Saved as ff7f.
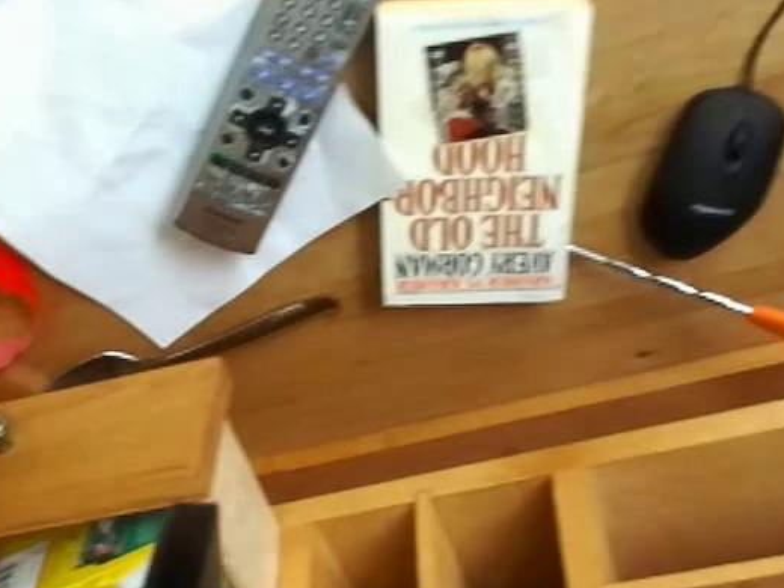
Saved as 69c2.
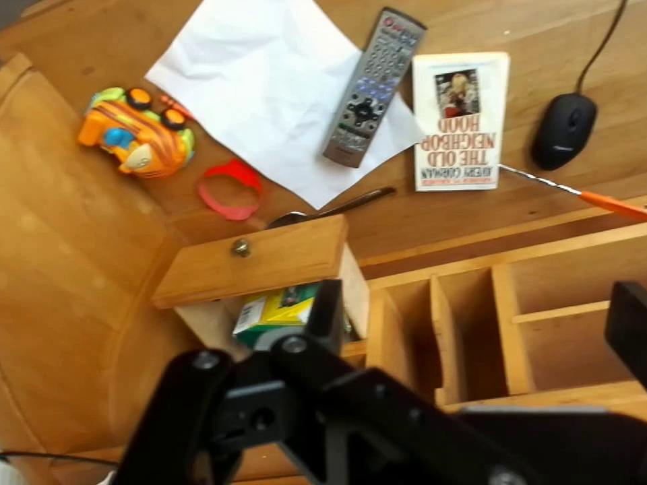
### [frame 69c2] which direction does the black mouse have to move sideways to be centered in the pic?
Left

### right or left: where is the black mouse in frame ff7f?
Right

